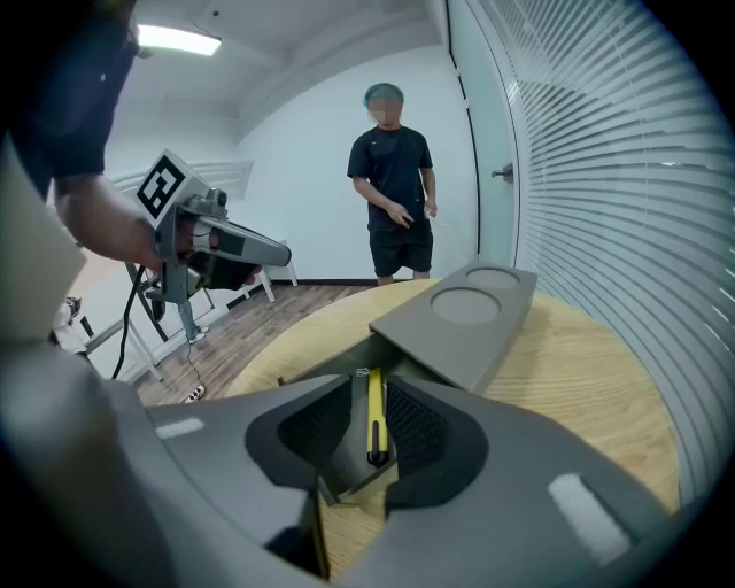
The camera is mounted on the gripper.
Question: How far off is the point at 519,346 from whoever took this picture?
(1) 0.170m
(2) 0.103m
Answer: (1) 0.170m

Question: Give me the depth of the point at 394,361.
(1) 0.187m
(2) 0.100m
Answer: (1) 0.187m

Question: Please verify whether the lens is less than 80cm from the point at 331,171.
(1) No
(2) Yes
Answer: (1) No

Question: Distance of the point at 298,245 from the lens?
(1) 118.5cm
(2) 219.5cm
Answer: (2) 219.5cm

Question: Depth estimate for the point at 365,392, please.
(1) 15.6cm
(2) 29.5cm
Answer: (1) 15.6cm

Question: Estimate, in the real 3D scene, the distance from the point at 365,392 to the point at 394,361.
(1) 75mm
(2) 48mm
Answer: (2) 48mm

